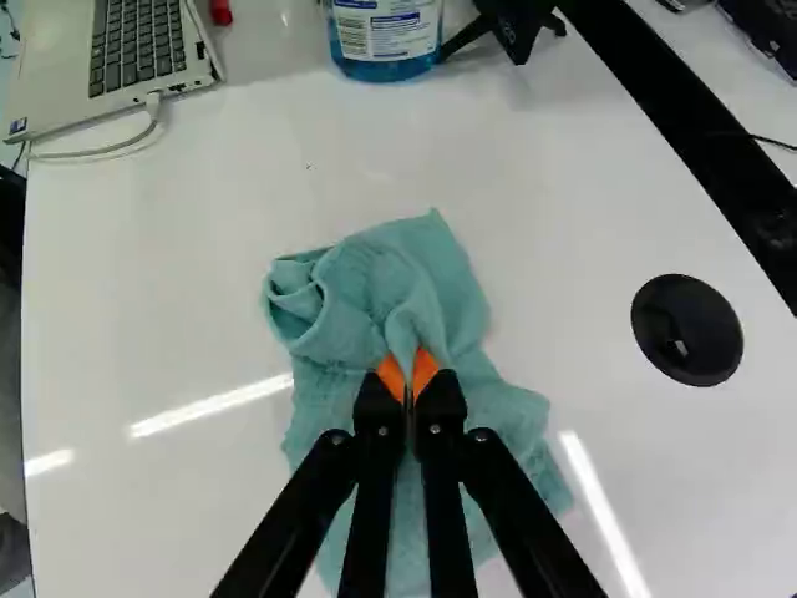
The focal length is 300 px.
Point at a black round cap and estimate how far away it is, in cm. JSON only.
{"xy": [685, 330], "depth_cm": 22.7}
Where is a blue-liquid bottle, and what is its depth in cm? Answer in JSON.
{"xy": [385, 37], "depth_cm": 26.5}
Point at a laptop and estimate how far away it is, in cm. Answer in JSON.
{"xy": [137, 42], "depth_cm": 30.3}
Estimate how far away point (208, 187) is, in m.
0.265
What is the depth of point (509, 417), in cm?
19.0
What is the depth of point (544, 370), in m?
0.219
